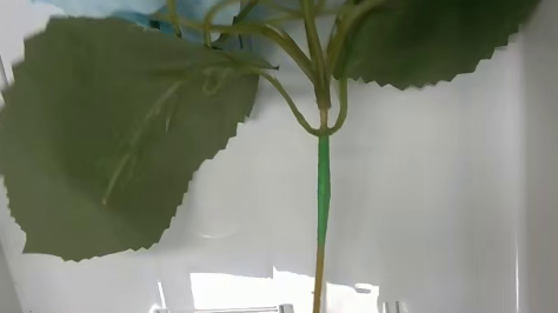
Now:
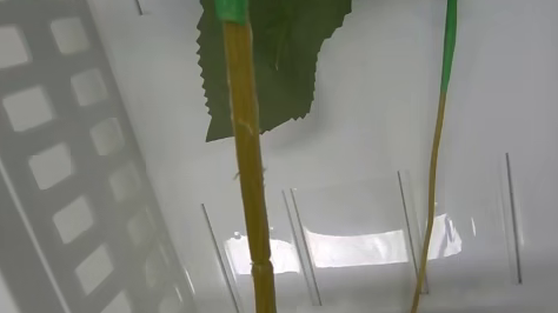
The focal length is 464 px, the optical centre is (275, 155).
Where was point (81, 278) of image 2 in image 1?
out of view
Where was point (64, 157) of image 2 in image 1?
out of view
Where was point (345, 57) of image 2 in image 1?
[228, 179]
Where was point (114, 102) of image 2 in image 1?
out of view
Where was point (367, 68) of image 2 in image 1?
[251, 194]
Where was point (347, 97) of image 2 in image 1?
[229, 221]
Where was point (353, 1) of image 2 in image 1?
[239, 125]
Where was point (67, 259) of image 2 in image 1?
out of view
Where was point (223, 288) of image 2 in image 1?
out of view
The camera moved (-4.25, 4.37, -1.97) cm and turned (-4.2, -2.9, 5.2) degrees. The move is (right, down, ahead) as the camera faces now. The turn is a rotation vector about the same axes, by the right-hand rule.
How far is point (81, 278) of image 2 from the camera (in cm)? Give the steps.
Match in image 1: out of view, so can't triangulate
Depth by eye ~ 20.0 cm
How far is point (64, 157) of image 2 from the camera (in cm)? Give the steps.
Match in image 1: out of view, so can't triangulate
Depth by eye ~ 20.1 cm
